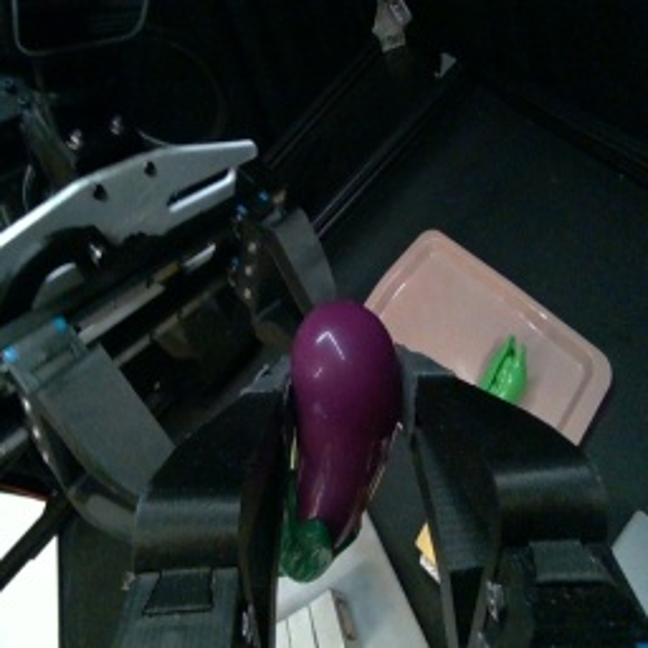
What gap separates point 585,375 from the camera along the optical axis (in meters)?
0.321

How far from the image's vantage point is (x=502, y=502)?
71 millimetres

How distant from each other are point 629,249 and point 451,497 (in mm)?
345

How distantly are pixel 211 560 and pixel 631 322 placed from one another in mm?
374

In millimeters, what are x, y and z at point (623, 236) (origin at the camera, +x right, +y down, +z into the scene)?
(269, -58, 356)

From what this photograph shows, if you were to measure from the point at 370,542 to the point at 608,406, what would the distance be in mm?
209

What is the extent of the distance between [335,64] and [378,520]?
531 mm

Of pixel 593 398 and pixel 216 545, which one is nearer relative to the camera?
pixel 216 545

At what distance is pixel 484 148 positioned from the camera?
1.556ft

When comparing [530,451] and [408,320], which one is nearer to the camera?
[530,451]

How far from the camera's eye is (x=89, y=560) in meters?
0.497

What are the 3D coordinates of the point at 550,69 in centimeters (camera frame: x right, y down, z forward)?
(24.2, -20.5, 42.5)

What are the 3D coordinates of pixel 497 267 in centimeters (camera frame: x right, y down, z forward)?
(17.4, -4.2, 40.2)

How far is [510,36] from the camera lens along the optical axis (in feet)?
1.480

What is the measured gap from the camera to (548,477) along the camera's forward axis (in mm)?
73

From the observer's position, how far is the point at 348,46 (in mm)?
641

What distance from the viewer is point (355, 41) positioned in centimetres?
64.5

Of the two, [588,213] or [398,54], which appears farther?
[398,54]

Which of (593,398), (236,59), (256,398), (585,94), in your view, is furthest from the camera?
(236,59)

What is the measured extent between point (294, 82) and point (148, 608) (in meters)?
0.636

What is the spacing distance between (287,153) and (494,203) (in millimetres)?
333

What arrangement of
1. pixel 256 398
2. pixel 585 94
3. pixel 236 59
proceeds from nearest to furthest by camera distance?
pixel 256 398, pixel 585 94, pixel 236 59

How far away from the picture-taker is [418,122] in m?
0.529
